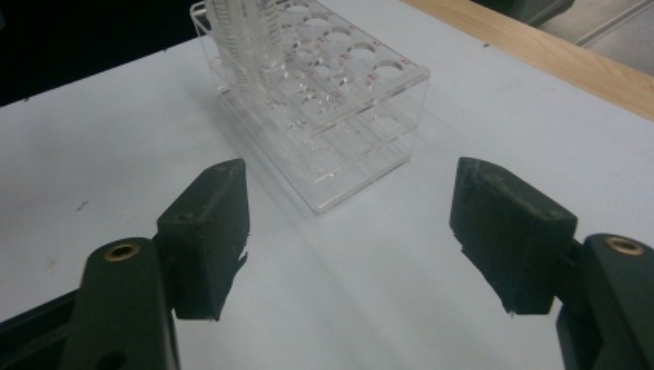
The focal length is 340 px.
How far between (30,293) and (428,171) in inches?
9.80

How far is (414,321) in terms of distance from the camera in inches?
6.75

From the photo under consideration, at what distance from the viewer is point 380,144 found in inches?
9.55

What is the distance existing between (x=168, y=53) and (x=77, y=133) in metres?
0.12

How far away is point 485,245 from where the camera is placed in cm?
8.5

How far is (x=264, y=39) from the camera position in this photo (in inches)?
8.25

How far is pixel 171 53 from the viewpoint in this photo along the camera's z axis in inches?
12.99

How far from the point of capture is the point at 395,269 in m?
0.19

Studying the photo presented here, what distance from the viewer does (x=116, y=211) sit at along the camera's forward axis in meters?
0.22

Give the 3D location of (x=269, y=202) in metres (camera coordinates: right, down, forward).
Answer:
(-0.037, 0.012, 0.219)

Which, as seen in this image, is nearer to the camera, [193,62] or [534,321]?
[534,321]

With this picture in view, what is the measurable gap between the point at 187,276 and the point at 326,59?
15.6 centimetres

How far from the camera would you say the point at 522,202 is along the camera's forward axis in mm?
74

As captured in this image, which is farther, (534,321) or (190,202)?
(534,321)

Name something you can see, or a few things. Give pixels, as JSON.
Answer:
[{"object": "clear rack", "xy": [332, 99]}]

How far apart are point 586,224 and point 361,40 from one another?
0.18m

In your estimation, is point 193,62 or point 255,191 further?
point 193,62

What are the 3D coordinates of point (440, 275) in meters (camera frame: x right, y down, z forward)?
(0.063, 0.050, 0.186)
